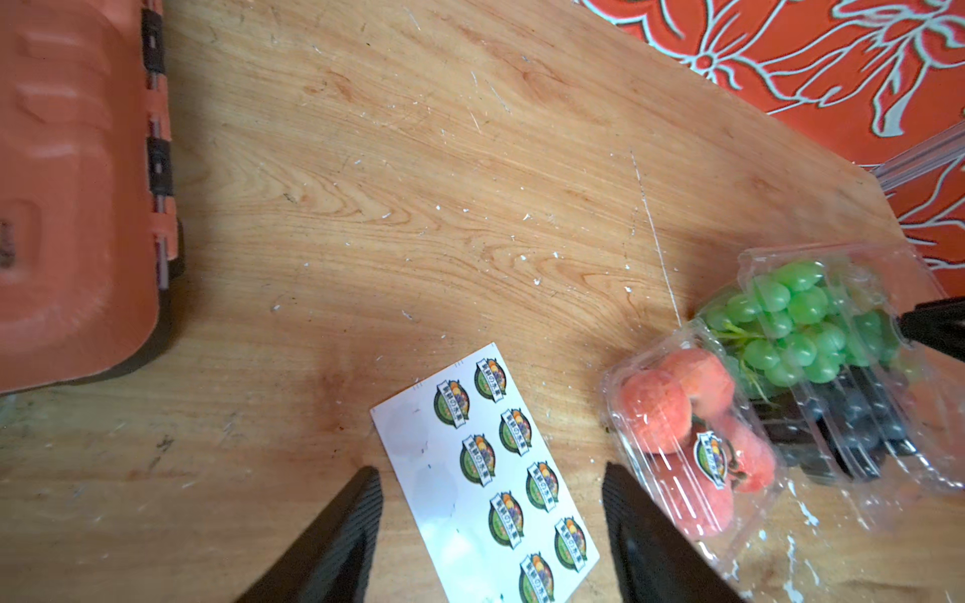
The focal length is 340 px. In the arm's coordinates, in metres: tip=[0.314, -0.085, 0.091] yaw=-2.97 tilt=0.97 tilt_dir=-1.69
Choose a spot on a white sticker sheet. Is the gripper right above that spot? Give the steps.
White sticker sheet: at (444, 502)
Spot straight below the gripper: (426, 475)
Gap right in the image ≈ 0.009 m
Gap up in the image ≈ -0.011 m
Image right, in the arm's axes = (cos(yaw), sin(yaw)) = (cos(-2.97), sin(-2.97)) = (-0.985, -0.171)
Image up, in the arm's axes = (-sin(yaw), cos(yaw)) = (0.171, -0.985)
Move = gap right * image right + gap up * image up = 0.009 * (-0.985, -0.171) + (-0.011) * (0.171, -0.985) = (-0.011, 0.009) m
New position = tip + move = (0.314, -0.085) + (-0.011, 0.009) = (0.303, -0.076) m
Length of the move = sqrt((-0.011)^2 + 0.009^2) = 0.014 m
Lined up (within 0.02 m)? 0.014 < 0.02, so yes
